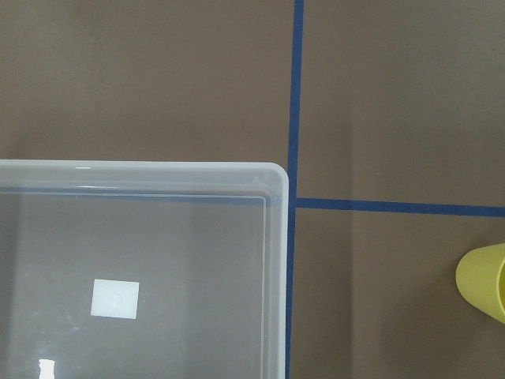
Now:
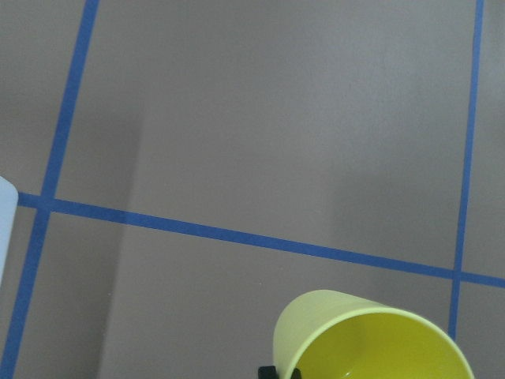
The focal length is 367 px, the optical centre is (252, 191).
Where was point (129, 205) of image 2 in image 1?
[352, 195]
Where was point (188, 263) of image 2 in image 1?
[409, 237]
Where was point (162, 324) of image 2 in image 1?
[395, 291]
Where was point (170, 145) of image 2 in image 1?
[376, 141]
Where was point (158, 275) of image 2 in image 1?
[386, 250]
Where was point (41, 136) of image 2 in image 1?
[279, 152]
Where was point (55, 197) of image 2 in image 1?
[297, 196]
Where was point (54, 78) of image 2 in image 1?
[280, 105]
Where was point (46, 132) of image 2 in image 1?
[282, 147]
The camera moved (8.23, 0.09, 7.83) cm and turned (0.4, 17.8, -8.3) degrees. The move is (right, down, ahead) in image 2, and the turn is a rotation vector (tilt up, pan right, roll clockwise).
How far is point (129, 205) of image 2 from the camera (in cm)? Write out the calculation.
Match in image 1: (352, 195)
Lens distortion: small
Without the rotation = (352, 195) rotated by (-0.4, -17.8, 8.3) degrees = (234, 203)
Parallax in x = 234 - 129 = 105 px
Pixels from centre = 234 - 252 = -18 px
Depth = (focal length * move right - pixels from centre * move ahead) / parallax = (367 * 8.23 - (-18) * 7.83) / 105 = (3020.41 - (-140.94)) / 105 = 3161.35 / 105 = 30.1 cm
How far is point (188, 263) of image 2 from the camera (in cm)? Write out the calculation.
Match in image 1: (409, 237)
Lens distortion: small
Without the rotation = (409, 237) rotated by (-0.4, -17.8, 8.3) degrees = (279, 249)
Parallax in x = 279 - 188 = 91 px
Pixels from centre = 279 - 252 = 27 px
Depth = (focal length * move right - pixels from centre * move ahead) / parallax = (367 * 8.23 - 27 * 7.83) / 91 = (3020.41 - 211.41) / 91 = 2809 / 91 = 30.9 cm
